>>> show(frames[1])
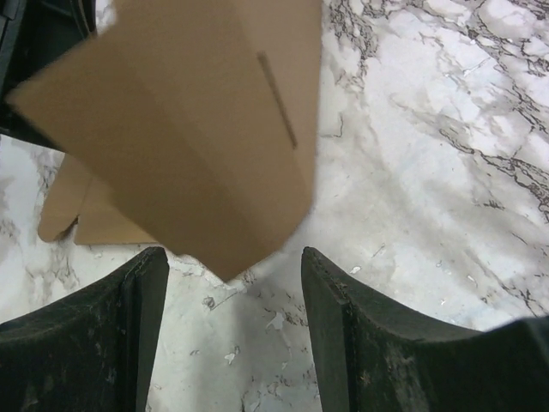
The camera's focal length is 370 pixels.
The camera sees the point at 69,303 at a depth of 0.085 m.
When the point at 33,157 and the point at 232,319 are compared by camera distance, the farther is the point at 33,157.
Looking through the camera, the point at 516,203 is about 0.171 m away.
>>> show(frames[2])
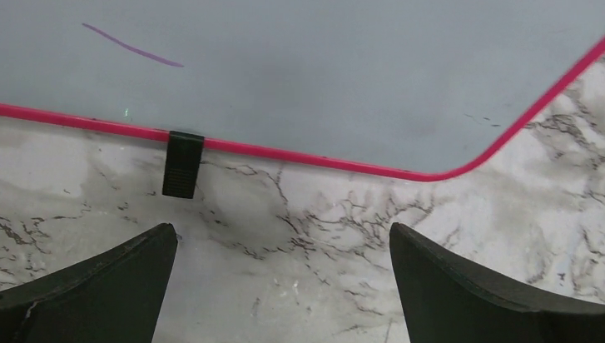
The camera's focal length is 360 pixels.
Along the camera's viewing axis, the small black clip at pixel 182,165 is 0.156 m out.
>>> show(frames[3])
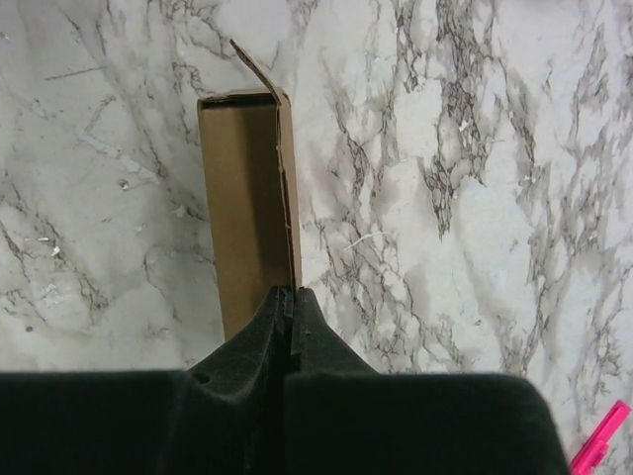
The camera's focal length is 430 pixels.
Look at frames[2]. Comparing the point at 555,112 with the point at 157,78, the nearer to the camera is the point at 157,78.
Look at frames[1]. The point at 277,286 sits 0.182 m from the camera.
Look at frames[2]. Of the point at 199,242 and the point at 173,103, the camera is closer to the point at 173,103.
